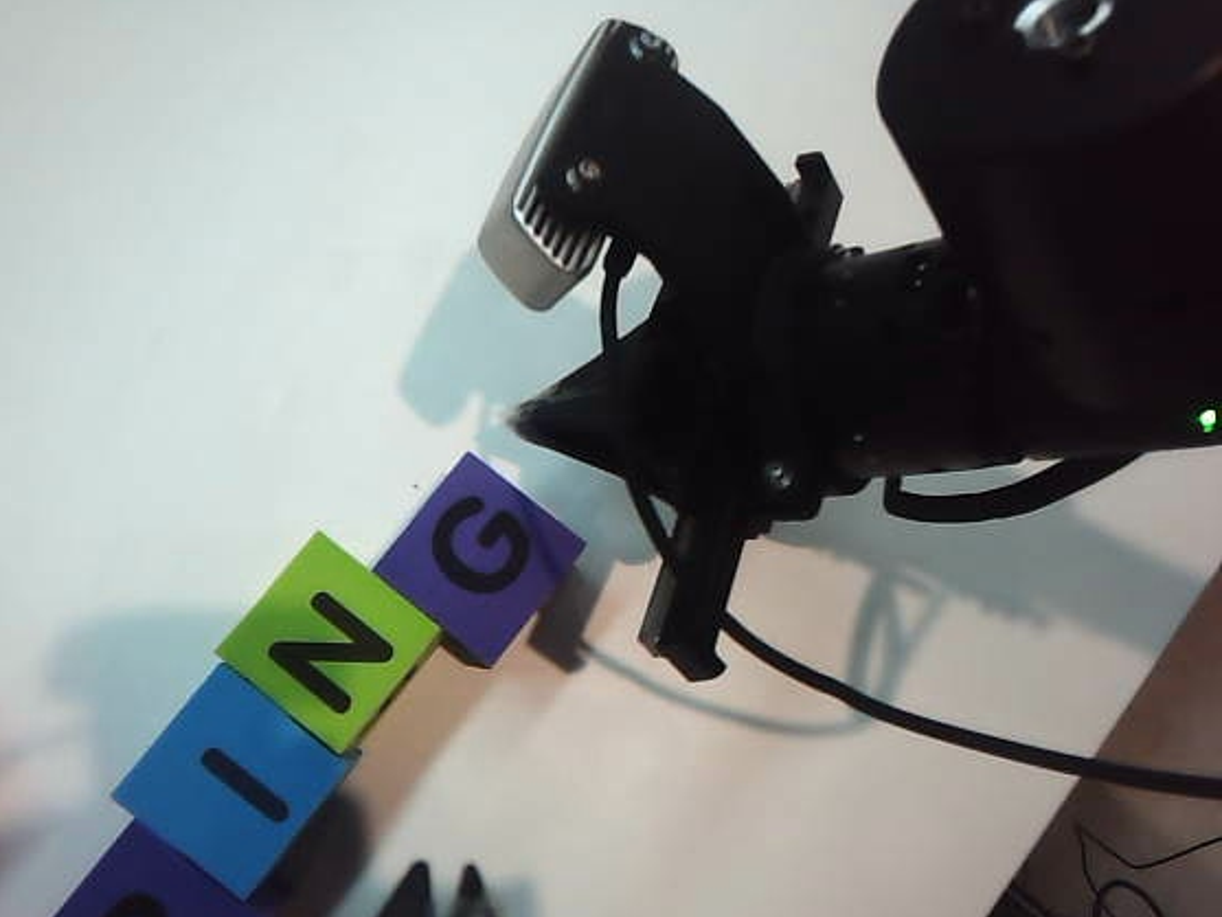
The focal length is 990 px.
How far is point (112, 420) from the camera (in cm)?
36.9
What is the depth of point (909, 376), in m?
0.223
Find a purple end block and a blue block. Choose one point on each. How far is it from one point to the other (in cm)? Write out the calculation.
Purple end block: at (483, 556), depth ≈ 31.9 cm
Blue block: at (235, 777), depth ≈ 30.1 cm
Difference in the image plane ≈ 9.9 cm
Depth difference = 31.9 - 30.1 = 1.8 cm
Straight-line distance = sqrt(difference in the image plane^2 + depth difference^2) = sqrt(9.9^2 + 1.8^2) = 10.1 cm
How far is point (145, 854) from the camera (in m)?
0.295
